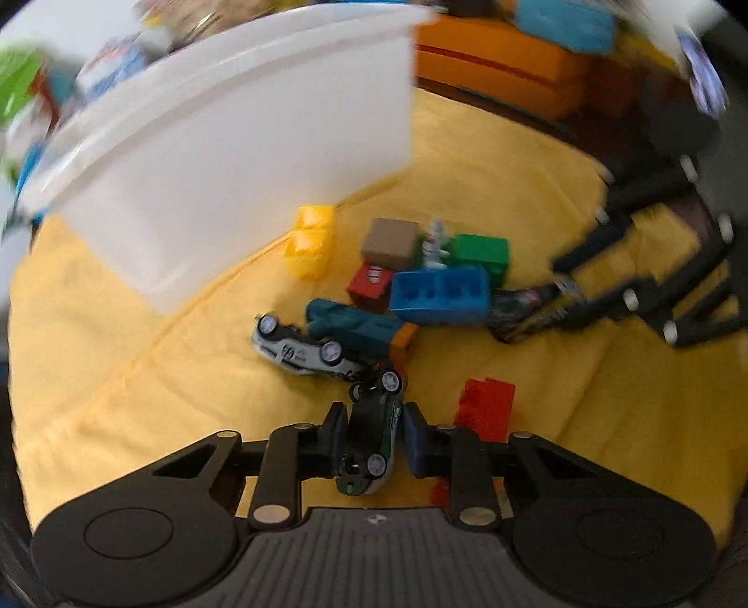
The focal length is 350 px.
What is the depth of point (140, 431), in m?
0.168
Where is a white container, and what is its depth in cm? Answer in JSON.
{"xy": [233, 155], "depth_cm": 16.0}
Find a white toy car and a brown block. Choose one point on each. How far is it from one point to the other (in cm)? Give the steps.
White toy car: at (299, 349), depth: about 16.5 cm
Brown block: at (392, 243), depth: about 18.8 cm
Offset across the image: about 7.3 cm
Depth offset = 18.8 - 16.5 = 2.3 cm
Total distance = sqrt(offset across the image^2 + depth offset^2) = sqrt(7.3^2 + 2.3^2) = 7.7 cm
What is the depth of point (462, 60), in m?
0.334
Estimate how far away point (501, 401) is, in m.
0.140
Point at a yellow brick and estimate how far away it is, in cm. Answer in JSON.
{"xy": [310, 247], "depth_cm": 20.3}
